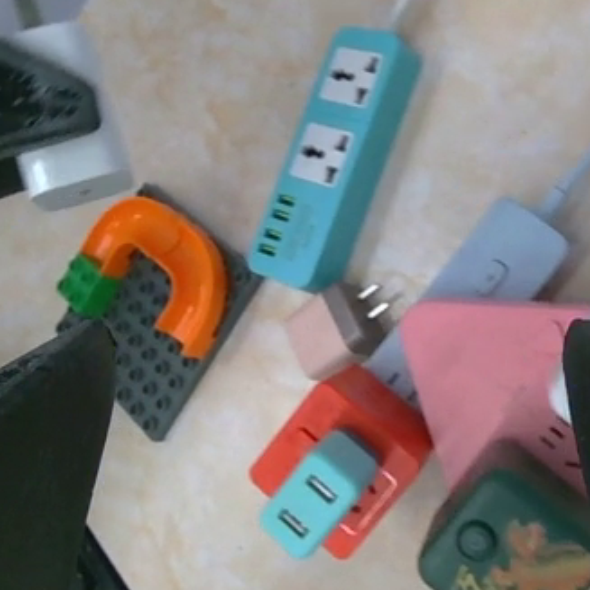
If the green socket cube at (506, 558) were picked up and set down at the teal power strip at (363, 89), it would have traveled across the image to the left.
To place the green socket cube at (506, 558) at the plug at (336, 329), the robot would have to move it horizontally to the left in the image.
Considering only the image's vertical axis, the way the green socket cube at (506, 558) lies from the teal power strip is down.
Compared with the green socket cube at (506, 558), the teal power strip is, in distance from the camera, farther.
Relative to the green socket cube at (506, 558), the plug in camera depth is farther.
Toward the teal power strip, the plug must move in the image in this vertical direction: up.
